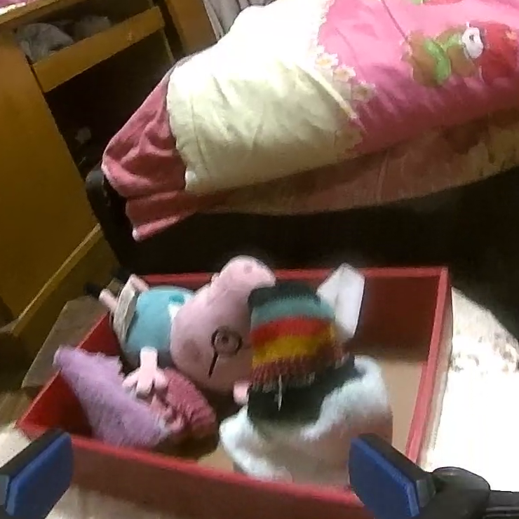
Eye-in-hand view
- For a two-finger grasp, how wide is the striped knit hat? Measure in cm. Number only.
= 5.7
- Which is the far one, the red box or the striped knit hat?
= red box
- Measure the straight-line distance from the striped knit hat near 301,358 to the red box near 406,311. Measure in cm. Number only.
= 11.9
